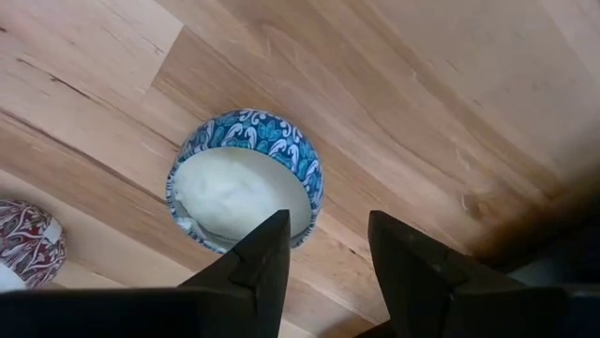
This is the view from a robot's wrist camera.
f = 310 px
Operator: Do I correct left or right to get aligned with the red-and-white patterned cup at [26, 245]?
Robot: Measured against the claw, the red-and-white patterned cup at [26, 245] lies left.
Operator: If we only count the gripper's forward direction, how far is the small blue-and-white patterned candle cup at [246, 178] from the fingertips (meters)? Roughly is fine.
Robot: The axial distance from the jaws to the small blue-and-white patterned candle cup at [246, 178] is 0.02 m.
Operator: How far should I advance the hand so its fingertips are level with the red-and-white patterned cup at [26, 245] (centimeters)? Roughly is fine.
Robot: In the pointing direction, the distance still to close between the jaws and the red-and-white patterned cup at [26, 245] is 5 cm.
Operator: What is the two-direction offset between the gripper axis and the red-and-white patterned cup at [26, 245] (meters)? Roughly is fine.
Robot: The in-plane displacement from the gripper axis to the red-and-white patterned cup at [26, 245] amounts to 0.17 m to the left and 0.04 m down.
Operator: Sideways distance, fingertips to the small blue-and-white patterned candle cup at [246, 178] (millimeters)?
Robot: I need to move sideways to line up with the small blue-and-white patterned candle cup at [246, 178], and the move is 35 mm to the left.
